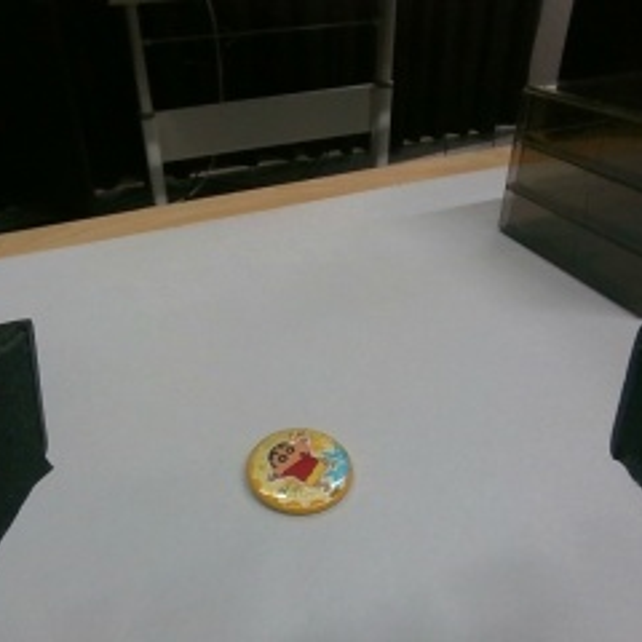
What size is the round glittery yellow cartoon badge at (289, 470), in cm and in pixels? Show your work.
Actual size ≈ 4.3 cm
Edges: (247, 470), (351, 470)
Size in the image = 351 − 247 = 104 px
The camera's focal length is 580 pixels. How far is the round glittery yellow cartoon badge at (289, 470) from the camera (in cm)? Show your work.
Depth = focal length × actual size ÷ size in the image = 580 × 4.3 ÷ 104 = 24.0 cm
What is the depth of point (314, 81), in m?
2.23
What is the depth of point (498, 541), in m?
0.21
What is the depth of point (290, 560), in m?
0.21
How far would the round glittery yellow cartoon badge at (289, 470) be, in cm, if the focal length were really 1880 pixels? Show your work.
Depth = focal length × actual size ÷ size in the image = 1880 × 4.3 ÷ 104 = 77.7 cm
